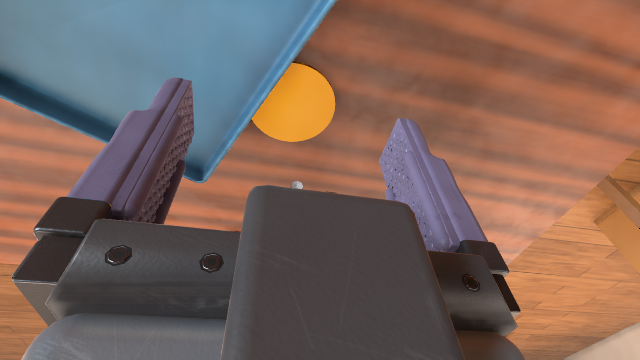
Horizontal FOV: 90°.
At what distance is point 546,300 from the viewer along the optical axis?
2.649 metres

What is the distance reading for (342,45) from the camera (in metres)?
0.325

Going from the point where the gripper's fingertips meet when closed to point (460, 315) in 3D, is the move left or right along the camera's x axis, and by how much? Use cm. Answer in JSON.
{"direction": "right", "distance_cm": 4.3}

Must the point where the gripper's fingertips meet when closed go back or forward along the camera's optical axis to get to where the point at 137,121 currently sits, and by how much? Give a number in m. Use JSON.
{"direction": "back", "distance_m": 0.047}

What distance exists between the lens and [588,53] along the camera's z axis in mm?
344

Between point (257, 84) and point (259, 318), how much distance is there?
283 mm

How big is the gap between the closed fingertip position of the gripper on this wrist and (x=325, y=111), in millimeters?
223

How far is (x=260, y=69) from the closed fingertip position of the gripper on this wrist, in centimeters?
15.6

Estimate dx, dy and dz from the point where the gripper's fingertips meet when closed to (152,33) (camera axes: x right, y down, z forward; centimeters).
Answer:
(-12.6, -9.3, 10.6)

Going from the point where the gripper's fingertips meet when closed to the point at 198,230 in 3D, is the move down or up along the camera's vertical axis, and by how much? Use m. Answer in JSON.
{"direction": "down", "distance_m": 0.038}

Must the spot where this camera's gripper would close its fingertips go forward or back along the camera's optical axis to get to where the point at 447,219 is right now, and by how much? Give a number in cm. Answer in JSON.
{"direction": "back", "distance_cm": 4.7}

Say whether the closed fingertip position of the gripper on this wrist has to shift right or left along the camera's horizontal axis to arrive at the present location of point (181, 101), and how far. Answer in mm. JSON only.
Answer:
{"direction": "left", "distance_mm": 43}

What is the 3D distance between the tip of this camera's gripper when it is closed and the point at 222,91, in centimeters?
17.4

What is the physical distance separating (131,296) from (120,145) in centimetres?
5.8

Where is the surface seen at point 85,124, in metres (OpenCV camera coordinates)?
(-0.223, -0.053, 0.304)

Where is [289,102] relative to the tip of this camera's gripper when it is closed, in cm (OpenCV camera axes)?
(-2.3, -6.1, 20.5)

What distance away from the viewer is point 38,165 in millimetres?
410

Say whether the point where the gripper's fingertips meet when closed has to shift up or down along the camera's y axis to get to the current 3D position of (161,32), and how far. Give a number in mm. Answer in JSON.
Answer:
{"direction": "up", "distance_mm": 94}

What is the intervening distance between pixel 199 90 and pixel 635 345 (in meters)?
4.518

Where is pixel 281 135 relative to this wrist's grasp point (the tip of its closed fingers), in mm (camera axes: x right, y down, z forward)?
(-36, -28, 235)
